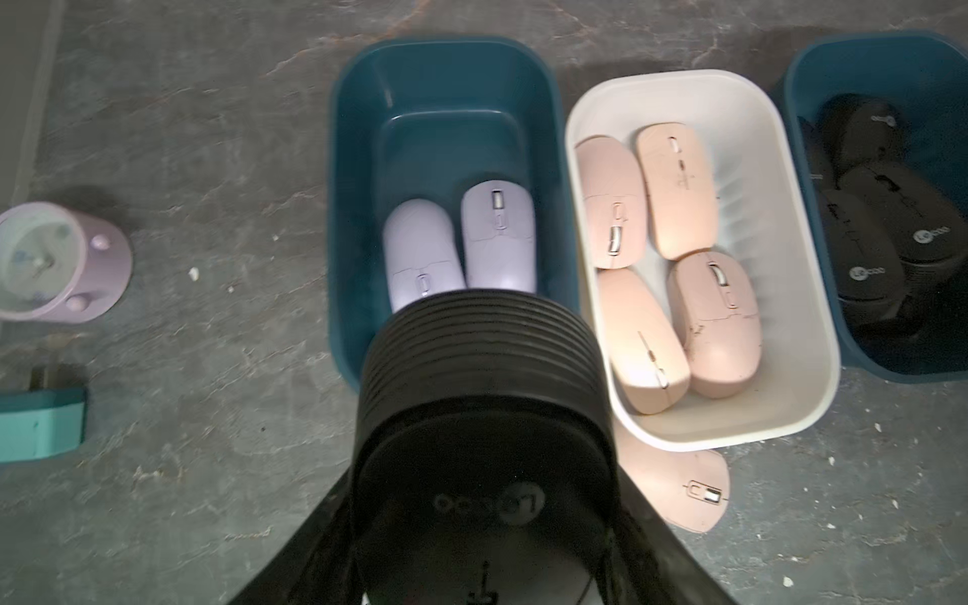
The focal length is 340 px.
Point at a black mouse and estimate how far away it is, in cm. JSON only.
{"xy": [862, 127], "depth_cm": 28.2}
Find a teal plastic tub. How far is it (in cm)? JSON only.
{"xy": [445, 110], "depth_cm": 30.2}
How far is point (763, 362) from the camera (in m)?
0.264
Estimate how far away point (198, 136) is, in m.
0.304
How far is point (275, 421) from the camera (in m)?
0.274
